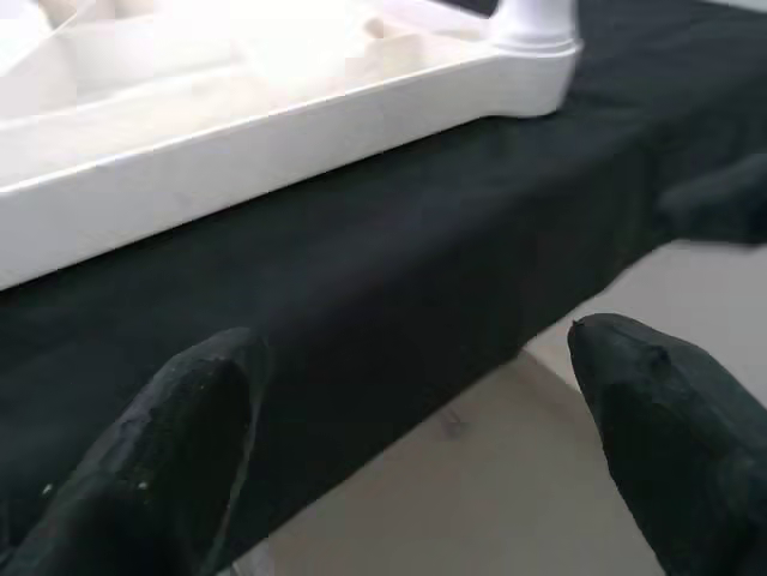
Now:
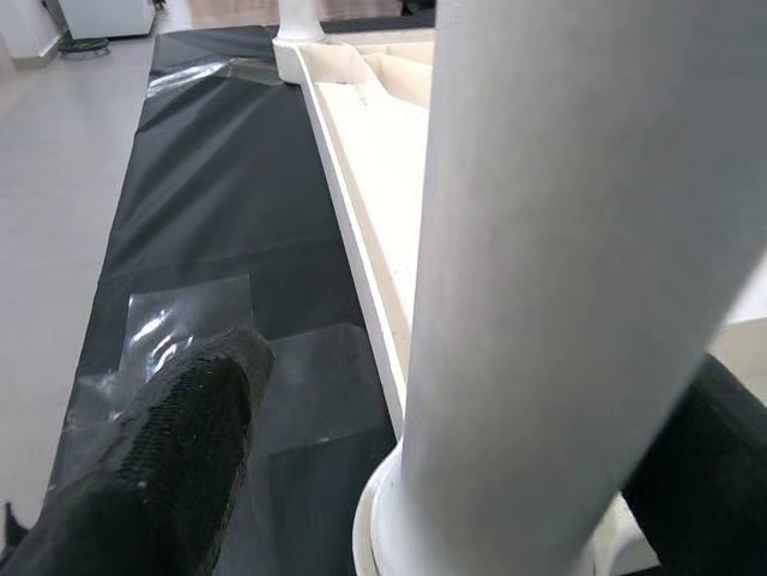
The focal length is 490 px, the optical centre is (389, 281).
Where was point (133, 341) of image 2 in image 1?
out of view
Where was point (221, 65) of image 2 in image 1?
out of view
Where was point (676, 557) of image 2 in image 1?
on the gripper
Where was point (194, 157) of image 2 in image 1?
out of view
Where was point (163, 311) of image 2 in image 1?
out of view
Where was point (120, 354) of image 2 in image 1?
out of view
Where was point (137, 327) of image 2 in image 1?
out of view
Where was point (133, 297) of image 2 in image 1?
out of view
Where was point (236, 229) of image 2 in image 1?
out of view
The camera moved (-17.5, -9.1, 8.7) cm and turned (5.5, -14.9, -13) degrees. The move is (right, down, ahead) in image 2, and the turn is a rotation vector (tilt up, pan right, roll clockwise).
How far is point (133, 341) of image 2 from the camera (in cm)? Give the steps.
Same point in image 1: out of view, so can't triangulate
Depth by eye ≈ 23.5 cm
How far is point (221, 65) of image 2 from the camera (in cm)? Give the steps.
Same point in image 1: out of view, so can't triangulate
Depth by eye ≈ 55.4 cm
